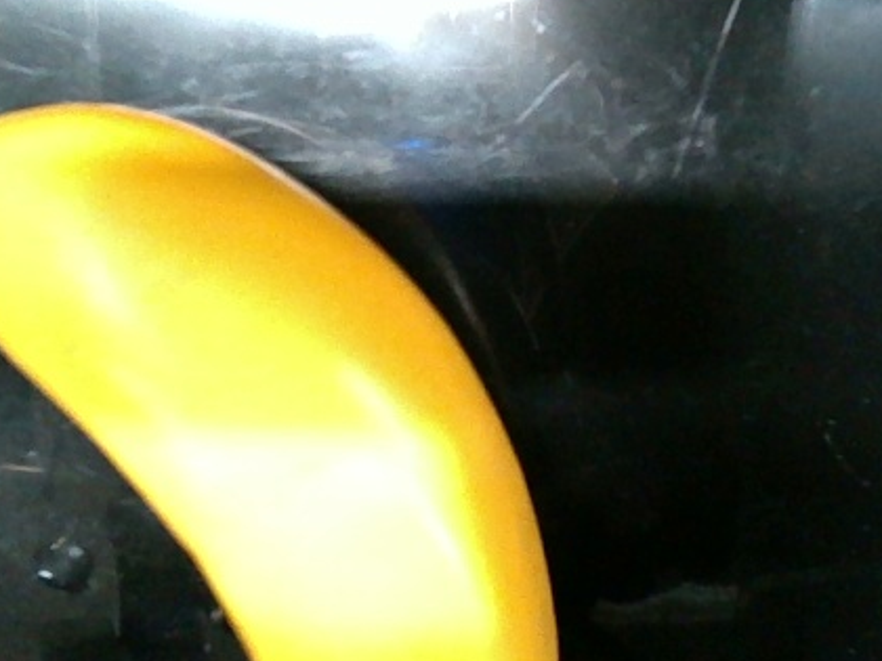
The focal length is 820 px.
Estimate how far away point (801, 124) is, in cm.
12.7
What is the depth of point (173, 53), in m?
0.116
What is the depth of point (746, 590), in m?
0.146
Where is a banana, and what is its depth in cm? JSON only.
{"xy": [255, 366], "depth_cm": 7.7}
